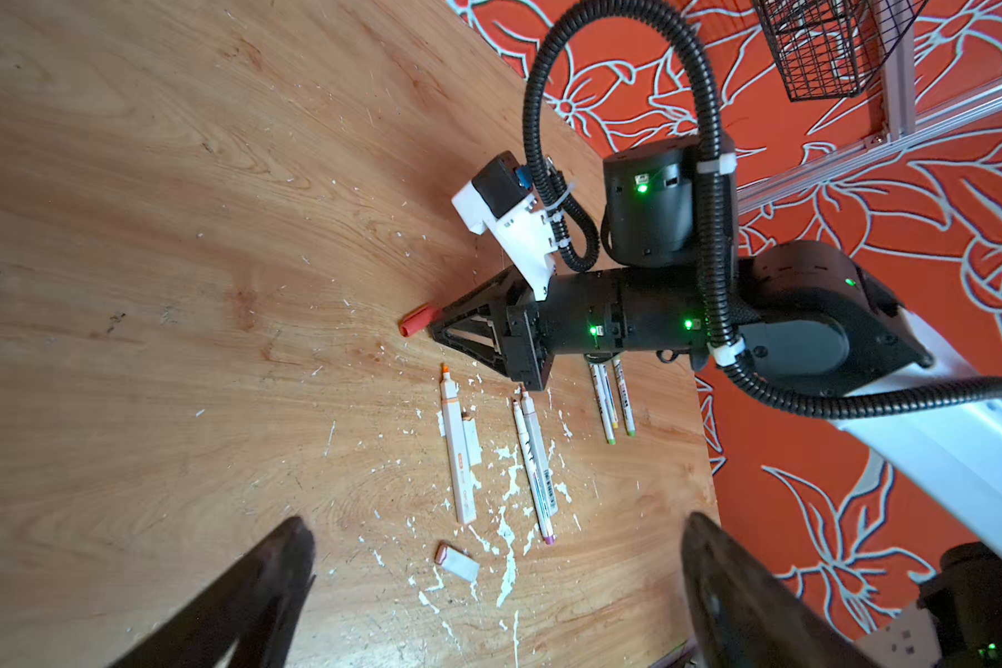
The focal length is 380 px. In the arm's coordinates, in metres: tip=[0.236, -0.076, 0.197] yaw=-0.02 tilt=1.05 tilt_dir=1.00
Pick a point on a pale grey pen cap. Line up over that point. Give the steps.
Pale grey pen cap: at (459, 562)
Spot straight below the gripper: (270, 504)
Error right in the picture ≈ 0.140 m
Error up in the picture ≈ -0.044 m
Picture right, in the arm's axes = (cos(yaw), sin(yaw)) = (cos(-0.02), sin(-0.02)) = (1.000, -0.020)
Picture up, in the arm's axes = (-sin(yaw), cos(yaw)) = (0.020, 1.000)
Move = error right × picture right + error up × picture up = 0.140 × (1.000, -0.020) + (-0.044) × (0.020, 1.000) = (0.139, -0.047) m
New position = tip + move = (0.236, -0.076) + (0.139, -0.047) = (0.375, -0.123) m
Length of the move = √(0.139² + (-0.047)²) = 0.147 m
Lined up before the move (within 0.02 m)? 0.147 ≥ 0.02, so no
